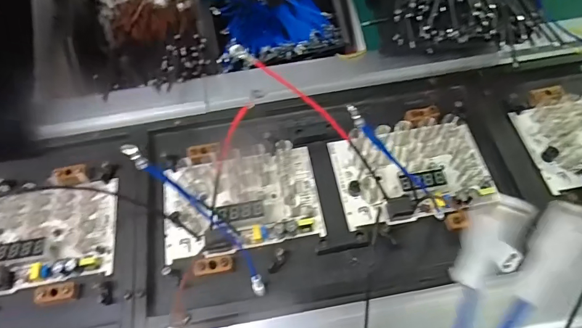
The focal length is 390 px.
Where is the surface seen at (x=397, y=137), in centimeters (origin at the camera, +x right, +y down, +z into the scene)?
(10.0, -2.4, 36.8)

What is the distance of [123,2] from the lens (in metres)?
0.517

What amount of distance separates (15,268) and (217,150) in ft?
0.651

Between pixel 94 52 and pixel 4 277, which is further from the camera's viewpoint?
pixel 94 52

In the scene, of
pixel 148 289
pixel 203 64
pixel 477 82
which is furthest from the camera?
pixel 203 64

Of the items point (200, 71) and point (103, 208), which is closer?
point (103, 208)

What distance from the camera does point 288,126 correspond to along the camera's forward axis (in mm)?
384

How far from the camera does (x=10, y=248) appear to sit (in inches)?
12.74

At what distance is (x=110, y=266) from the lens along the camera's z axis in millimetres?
334

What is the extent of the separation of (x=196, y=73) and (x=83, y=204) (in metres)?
0.178

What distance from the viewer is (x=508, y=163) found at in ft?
1.164

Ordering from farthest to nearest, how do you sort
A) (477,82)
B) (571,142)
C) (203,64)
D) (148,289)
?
(203,64) → (477,82) → (571,142) → (148,289)

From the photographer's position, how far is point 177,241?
342mm

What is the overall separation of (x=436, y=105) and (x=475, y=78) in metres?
0.044

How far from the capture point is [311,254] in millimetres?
333

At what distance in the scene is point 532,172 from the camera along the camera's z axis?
0.352m

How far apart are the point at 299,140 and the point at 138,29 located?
275 mm

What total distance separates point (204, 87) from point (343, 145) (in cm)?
16.0

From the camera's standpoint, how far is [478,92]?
0.390m

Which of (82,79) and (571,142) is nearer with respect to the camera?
(571,142)

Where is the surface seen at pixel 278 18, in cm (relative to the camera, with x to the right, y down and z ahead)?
(-1.5, -17.8, 48.1)

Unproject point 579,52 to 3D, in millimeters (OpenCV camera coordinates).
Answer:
(300, -117, 410)

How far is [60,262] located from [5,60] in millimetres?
234
